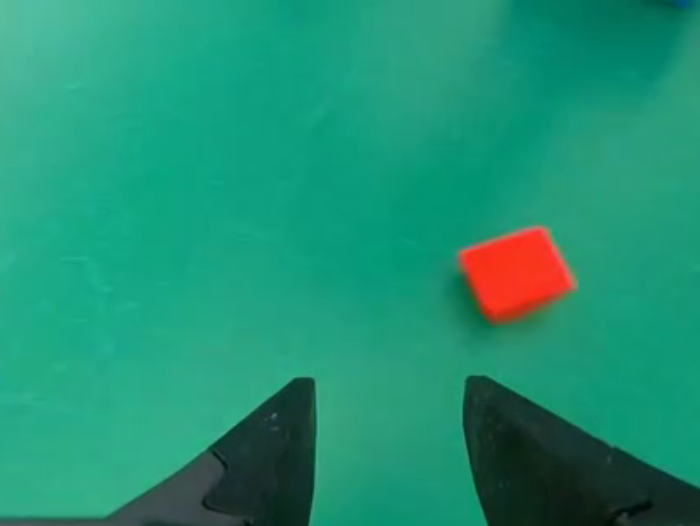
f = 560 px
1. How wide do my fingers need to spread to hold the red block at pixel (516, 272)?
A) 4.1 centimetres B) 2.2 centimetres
A)
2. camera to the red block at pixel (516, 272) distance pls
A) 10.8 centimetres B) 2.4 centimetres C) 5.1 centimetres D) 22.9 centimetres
D)
